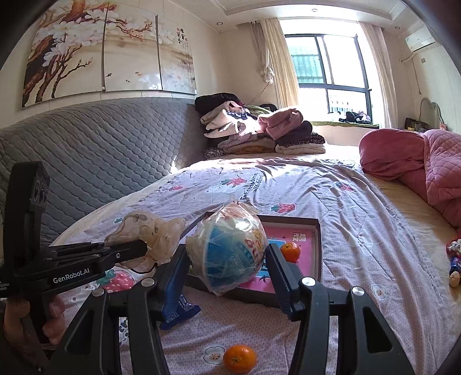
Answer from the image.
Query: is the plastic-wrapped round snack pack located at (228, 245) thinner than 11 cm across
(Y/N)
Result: Y.
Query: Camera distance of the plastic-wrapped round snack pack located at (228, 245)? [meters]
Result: About 0.099 m.
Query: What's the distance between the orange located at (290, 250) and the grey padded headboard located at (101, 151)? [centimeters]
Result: About 92.1 cm.
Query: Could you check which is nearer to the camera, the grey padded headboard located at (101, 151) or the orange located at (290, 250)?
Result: The orange.
